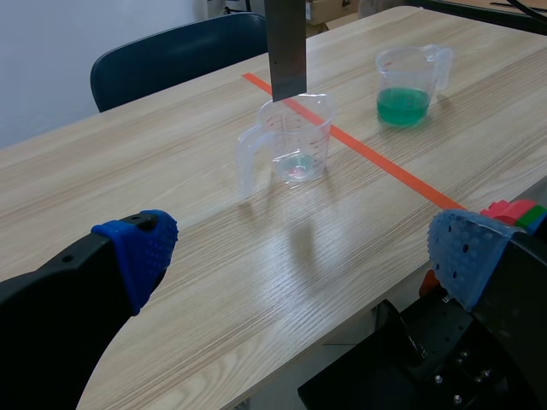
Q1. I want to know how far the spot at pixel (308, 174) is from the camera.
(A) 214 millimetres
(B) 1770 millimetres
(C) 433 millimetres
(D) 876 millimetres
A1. C

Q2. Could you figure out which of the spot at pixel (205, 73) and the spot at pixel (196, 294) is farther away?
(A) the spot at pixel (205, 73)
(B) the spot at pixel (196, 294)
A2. A

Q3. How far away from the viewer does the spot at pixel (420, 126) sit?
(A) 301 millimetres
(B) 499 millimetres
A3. B

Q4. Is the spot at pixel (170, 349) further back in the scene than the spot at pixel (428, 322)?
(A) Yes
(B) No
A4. B

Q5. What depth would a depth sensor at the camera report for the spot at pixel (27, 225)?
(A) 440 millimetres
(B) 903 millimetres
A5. A

